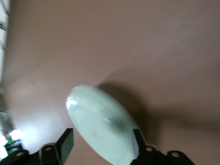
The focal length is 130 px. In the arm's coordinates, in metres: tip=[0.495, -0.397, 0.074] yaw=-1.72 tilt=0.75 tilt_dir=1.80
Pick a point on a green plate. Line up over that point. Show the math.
Green plate: pixel (100, 120)
Spot straight below the gripper: (123, 118)
Gap right in the picture ≈ -0.035 m
Gap up in the picture ≈ -0.011 m
Picture right, in the arm's axes = (cos(yaw), sin(yaw)) = (cos(-1.72), sin(-1.72)) = (-0.149, -0.989)
Picture up, in the arm's axes = (-sin(yaw), cos(yaw)) = (0.989, -0.149)
Move = gap right * picture right + gap up * picture up = -0.035 * (-0.149, -0.989) + (-0.011) * (0.989, -0.149) = (-0.006, 0.036) m
Target = tip + move = (0.495, -0.397) + (-0.006, 0.036) = (0.489, -0.361) m
Length of the move = sqrt((-0.006)^2 + 0.036^2) = 0.036 m
Already lined up (within 0.02 m)? 0.036 >= 0.02, so no
